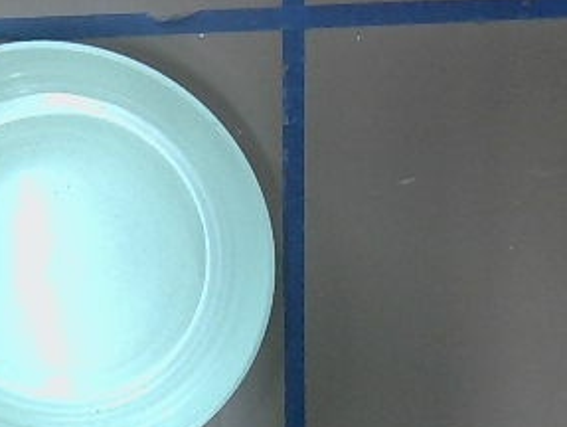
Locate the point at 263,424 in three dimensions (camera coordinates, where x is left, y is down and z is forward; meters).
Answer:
(0.009, 0.102, 0.445)

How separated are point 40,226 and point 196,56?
10.4cm

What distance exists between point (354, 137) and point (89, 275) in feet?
0.445

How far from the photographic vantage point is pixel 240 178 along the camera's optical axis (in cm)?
40.5

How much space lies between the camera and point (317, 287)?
0.436 metres

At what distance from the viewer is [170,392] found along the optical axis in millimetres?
425

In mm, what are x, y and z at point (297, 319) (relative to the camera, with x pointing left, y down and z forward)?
(-6, 50, 438)

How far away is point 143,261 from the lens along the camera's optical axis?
42.1 cm

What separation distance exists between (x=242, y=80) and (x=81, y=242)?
0.337ft

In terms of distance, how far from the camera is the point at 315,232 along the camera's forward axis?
43.1 cm

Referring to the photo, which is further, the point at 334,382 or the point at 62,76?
the point at 334,382

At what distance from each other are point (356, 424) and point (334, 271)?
3.02 inches

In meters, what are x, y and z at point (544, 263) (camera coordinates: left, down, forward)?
(-0.119, 0.024, 0.441)

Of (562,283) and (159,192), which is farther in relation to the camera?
(562,283)

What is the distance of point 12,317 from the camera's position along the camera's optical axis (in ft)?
1.377

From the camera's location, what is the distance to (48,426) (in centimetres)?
42.4

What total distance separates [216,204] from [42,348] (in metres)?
0.107

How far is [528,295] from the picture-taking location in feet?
1.454

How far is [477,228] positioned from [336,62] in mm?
99

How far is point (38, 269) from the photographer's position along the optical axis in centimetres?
41.8
